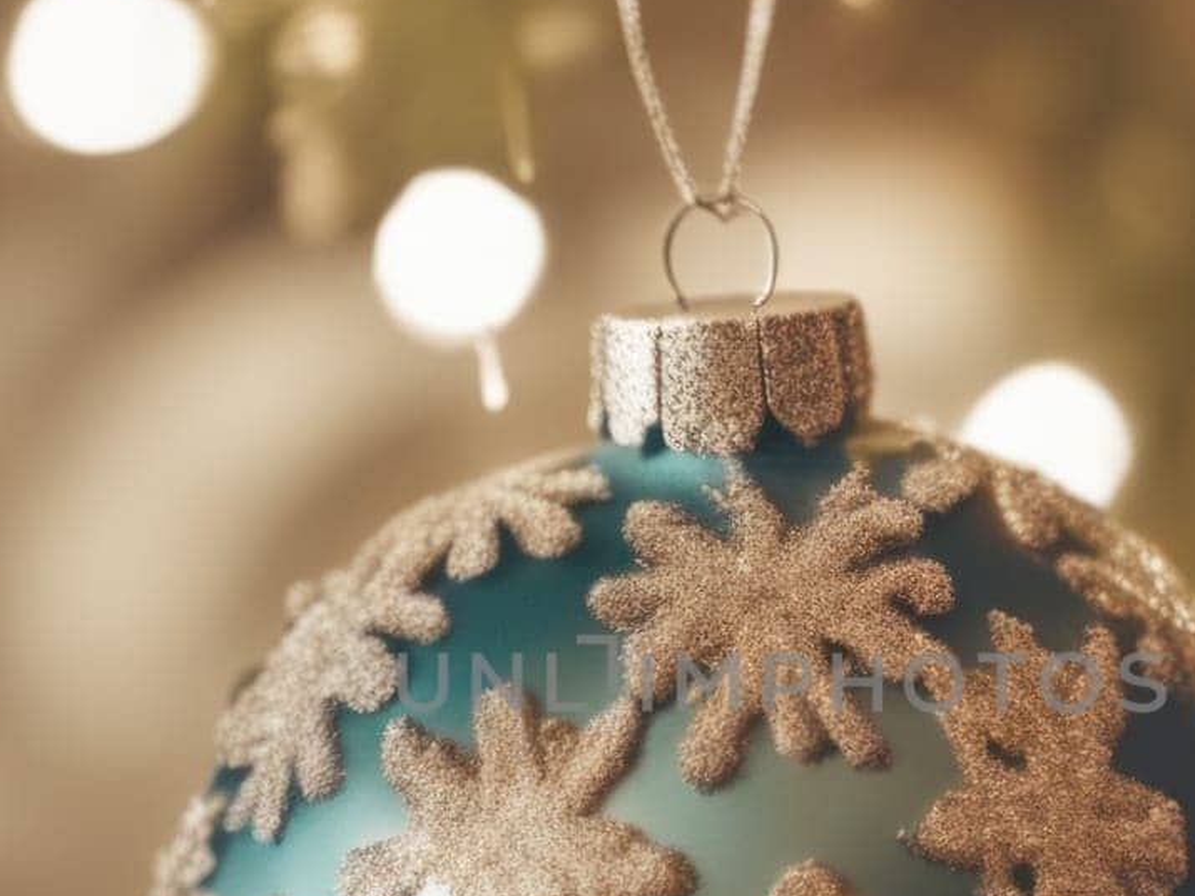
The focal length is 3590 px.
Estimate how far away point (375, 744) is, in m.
0.236
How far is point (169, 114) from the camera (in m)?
0.346
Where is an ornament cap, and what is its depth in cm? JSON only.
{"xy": [731, 370], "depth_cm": 24.3}
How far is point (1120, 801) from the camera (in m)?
0.232
